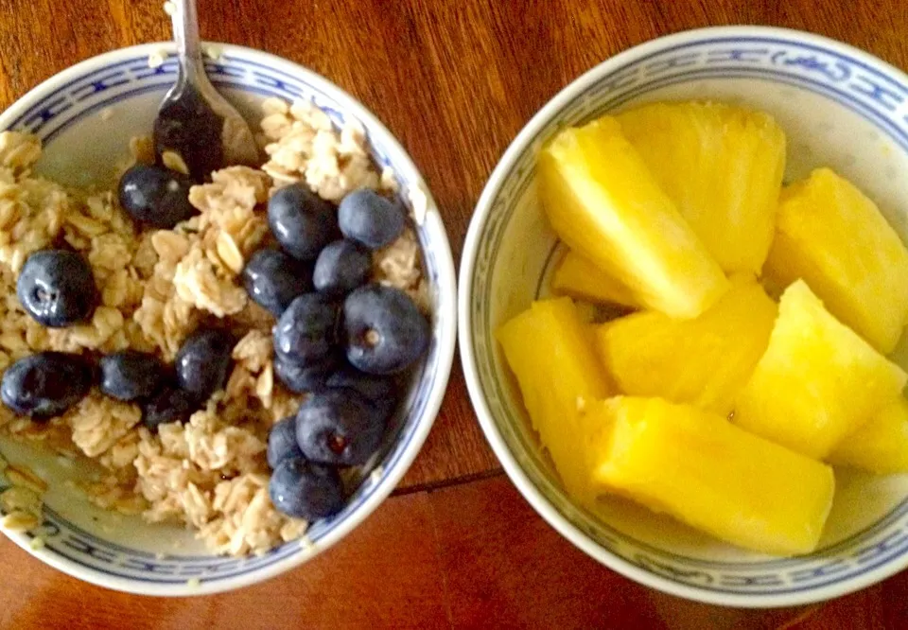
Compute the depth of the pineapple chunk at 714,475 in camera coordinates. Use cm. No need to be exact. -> 24 cm
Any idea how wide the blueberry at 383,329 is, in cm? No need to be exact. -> 2 cm
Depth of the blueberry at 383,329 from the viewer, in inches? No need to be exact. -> 10 in
